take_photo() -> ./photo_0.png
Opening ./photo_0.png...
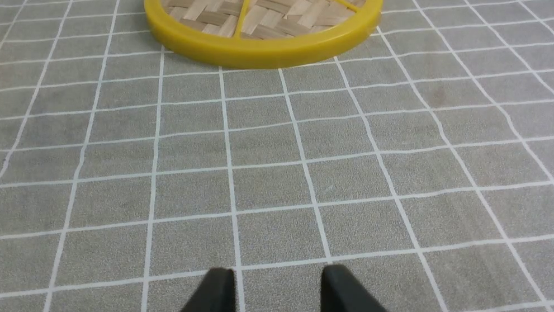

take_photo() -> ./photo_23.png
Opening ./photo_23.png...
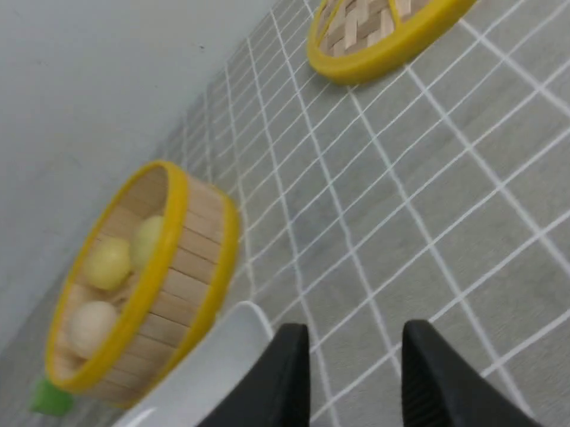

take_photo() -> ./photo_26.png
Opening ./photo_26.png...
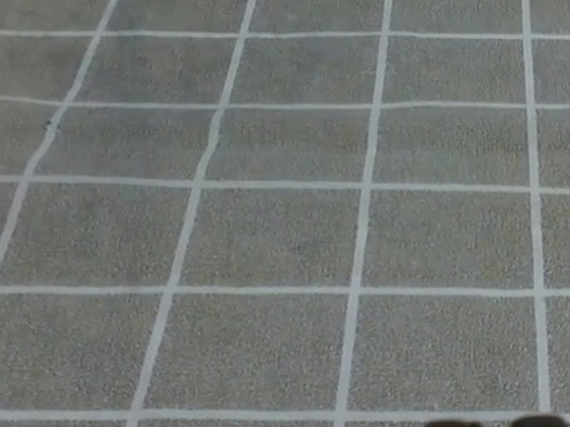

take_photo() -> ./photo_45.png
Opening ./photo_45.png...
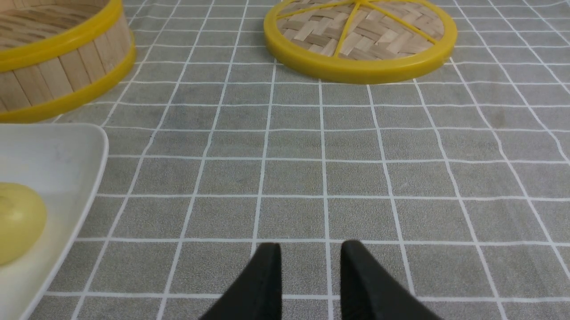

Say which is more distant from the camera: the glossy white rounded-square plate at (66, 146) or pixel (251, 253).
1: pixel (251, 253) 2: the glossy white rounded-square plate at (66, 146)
2
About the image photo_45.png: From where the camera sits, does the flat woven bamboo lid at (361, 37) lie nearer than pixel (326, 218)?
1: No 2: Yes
1
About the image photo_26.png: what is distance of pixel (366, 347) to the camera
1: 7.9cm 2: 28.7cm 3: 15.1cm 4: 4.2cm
2
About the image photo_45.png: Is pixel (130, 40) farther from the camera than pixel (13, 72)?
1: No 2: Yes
2
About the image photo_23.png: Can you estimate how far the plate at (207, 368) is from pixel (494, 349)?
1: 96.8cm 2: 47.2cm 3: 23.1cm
3
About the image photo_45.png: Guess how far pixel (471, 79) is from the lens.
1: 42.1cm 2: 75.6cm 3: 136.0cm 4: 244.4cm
1
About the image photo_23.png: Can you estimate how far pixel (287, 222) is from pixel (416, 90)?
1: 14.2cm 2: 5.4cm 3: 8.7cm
1
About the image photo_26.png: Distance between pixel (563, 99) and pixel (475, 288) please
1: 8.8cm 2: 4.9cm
1
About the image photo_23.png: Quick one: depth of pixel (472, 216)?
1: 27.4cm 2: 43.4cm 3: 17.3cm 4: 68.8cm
1
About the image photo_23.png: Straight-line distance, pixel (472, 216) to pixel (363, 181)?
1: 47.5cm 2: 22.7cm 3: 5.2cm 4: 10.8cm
4
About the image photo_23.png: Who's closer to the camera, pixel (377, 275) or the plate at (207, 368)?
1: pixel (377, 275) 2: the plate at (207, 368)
1
